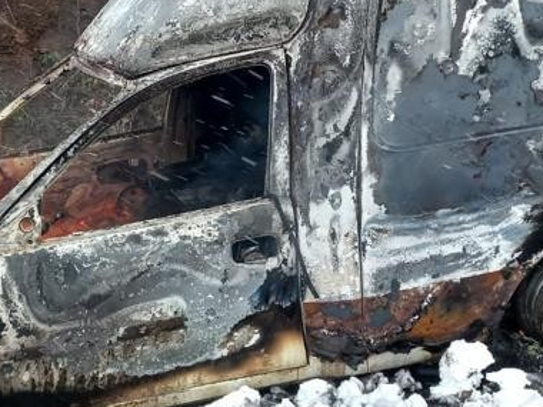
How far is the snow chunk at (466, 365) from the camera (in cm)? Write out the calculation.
Edge pixels: (479, 341), (441, 398)
Actual size ≈ 29.7 cm
Apparent size = √((479 − 441)² + (398 − 341)²) = 69 px
Focal length ≈ 910 px
Distance from the camera = focal length × actual size ÷ apparent size = 910 × 29.7 ÷ 69 = 391.7 cm
